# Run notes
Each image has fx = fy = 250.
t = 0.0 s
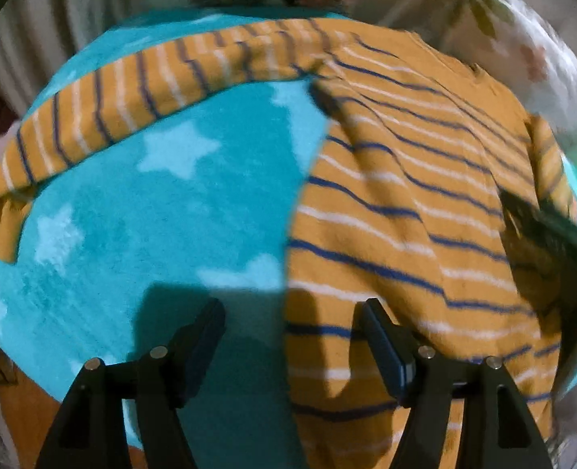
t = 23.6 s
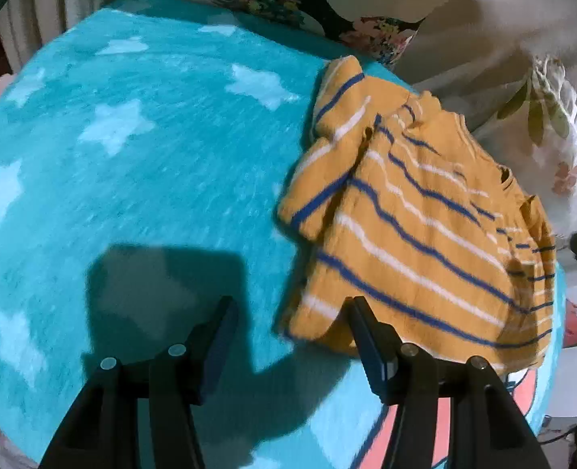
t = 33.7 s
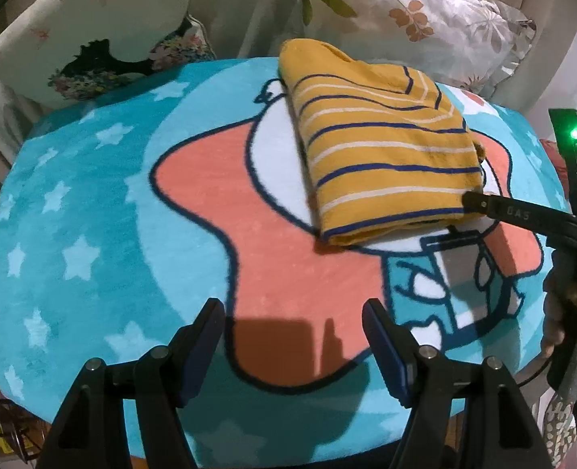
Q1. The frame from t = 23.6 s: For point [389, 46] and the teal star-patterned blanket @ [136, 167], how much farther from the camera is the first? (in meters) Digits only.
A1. 0.08

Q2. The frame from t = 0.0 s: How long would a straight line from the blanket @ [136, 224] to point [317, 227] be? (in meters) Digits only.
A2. 0.11

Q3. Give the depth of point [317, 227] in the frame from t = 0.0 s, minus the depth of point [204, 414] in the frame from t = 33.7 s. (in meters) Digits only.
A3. -0.02

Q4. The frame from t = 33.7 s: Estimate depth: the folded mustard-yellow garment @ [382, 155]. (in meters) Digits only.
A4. 0.18

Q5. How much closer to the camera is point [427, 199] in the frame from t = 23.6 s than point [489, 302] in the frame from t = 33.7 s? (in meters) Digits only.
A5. 0.04

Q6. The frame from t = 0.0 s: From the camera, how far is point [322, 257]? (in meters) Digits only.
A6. 0.12

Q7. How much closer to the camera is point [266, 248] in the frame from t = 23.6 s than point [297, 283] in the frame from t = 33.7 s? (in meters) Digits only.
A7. 0.05

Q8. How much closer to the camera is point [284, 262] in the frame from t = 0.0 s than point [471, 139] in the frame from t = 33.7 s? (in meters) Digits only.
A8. 0.05

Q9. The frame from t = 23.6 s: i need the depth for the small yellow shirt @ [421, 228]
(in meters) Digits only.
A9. 0.15

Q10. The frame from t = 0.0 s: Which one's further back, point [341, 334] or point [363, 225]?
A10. point [363, 225]

